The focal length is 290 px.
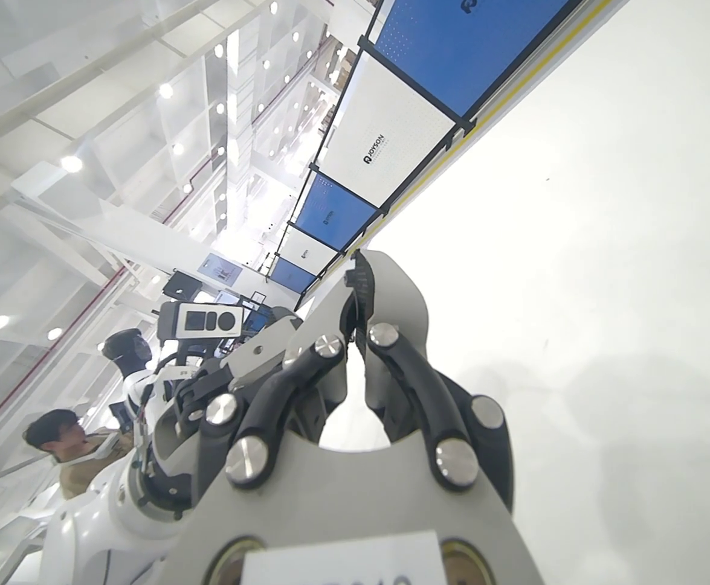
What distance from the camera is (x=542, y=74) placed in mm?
1510

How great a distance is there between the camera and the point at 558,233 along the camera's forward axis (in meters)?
0.228

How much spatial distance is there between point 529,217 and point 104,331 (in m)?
8.260

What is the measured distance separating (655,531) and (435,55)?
100.19 inches

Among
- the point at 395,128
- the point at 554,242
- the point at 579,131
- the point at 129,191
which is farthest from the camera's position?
the point at 129,191

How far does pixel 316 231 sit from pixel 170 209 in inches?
173.78

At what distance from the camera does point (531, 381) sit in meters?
0.193

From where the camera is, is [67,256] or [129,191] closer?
[67,256]

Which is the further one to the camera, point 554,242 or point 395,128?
point 395,128

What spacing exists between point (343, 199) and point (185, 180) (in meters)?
5.205

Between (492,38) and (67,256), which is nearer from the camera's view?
(492,38)

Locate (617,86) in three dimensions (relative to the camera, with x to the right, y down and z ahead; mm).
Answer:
(251, -197, 237)

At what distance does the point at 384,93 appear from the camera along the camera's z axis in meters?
2.159

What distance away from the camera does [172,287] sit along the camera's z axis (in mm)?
5518

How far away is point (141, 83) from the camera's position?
461.0cm

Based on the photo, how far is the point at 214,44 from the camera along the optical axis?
16.695 feet

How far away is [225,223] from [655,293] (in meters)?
7.476

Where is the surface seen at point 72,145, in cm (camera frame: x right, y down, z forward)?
(-450.0, -237.9, 426.7)

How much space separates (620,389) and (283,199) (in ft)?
23.436

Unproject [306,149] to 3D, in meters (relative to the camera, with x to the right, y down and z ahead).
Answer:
(-1.187, -3.704, 6.735)

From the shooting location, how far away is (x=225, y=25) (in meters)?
5.120

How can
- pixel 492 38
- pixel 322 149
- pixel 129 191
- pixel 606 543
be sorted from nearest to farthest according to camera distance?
pixel 606 543
pixel 492 38
pixel 322 149
pixel 129 191

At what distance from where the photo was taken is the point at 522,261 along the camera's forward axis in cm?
25.0
